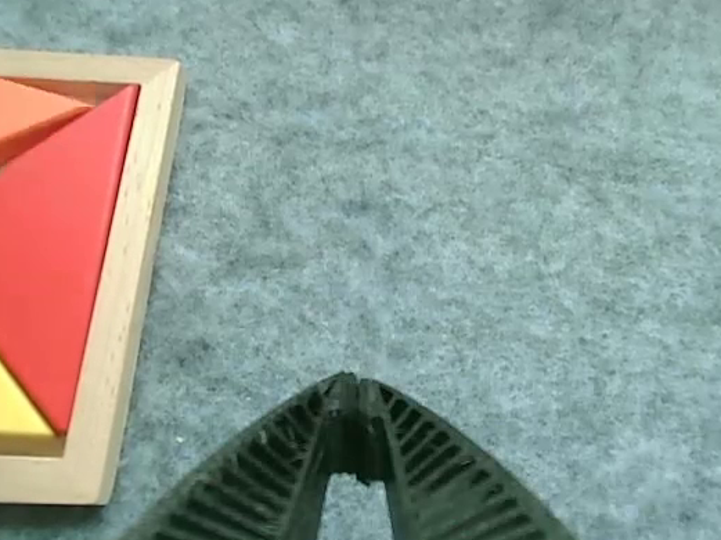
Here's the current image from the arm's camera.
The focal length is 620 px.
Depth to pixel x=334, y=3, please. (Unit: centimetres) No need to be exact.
21 cm.
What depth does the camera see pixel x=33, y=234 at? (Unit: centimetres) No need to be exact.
16 cm.
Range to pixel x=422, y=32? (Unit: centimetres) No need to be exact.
20 cm.
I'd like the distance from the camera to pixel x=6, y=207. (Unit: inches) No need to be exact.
7 in.
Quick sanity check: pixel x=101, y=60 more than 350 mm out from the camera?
No.
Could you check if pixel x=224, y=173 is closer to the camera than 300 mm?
Yes.
